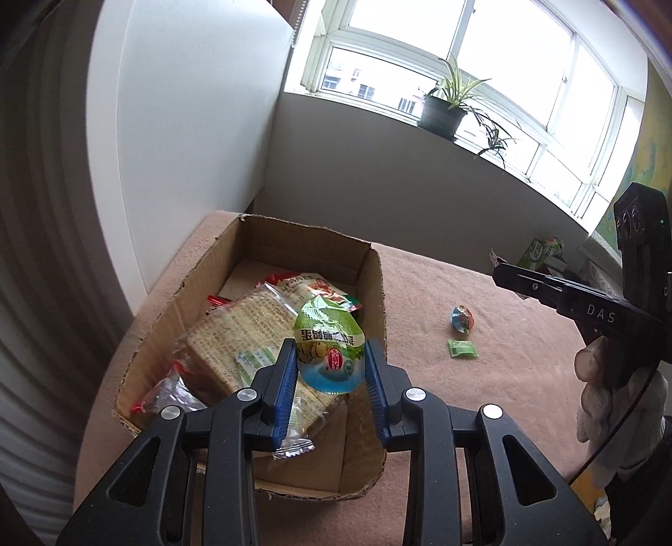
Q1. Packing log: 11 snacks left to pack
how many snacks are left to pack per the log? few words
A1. 11 snacks left

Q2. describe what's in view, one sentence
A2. A black gripper holds a green and blue snack package over a cardboard box of packaged snacks on a pink cloth, with a gloved hand on another black device at right and a potted plant by the window.

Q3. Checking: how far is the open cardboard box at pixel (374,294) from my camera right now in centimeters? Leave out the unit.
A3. 25.1

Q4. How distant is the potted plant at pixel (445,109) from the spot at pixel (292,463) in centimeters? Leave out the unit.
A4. 86.3

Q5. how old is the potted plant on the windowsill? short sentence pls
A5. The plant's age can't be told from the photo.

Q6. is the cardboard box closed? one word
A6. No

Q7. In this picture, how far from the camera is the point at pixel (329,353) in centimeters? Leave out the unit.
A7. 10.5

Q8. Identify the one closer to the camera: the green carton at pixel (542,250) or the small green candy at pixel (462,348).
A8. small green candy

